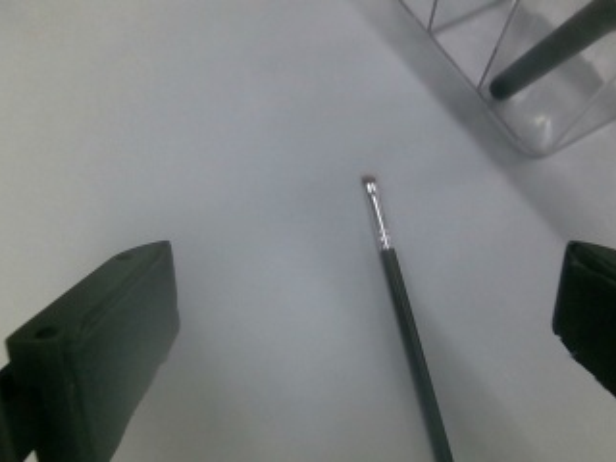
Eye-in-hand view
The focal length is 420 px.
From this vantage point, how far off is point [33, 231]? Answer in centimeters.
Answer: 18.7 centimeters.
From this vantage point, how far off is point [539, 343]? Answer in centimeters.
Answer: 15.2 centimeters.
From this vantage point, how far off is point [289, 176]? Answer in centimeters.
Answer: 18.6 centimeters.
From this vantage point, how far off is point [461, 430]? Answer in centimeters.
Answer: 14.4 centimeters.
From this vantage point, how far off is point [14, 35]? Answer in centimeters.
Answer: 23.0 centimeters.
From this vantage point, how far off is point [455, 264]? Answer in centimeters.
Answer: 16.5 centimeters.
